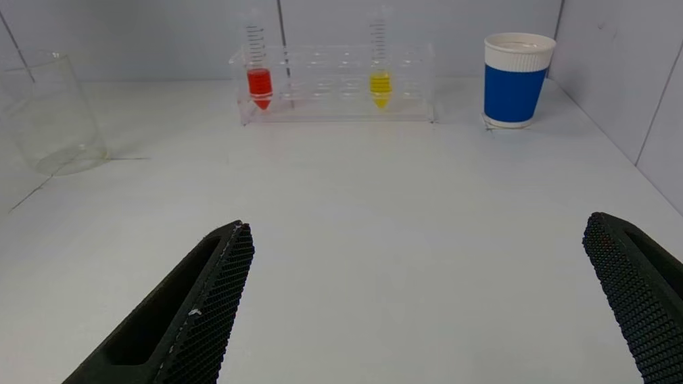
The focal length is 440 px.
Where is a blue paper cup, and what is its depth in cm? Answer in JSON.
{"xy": [518, 53], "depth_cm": 45.5}
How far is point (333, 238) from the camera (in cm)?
35.1
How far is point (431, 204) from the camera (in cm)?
39.0
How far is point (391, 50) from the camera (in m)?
0.65
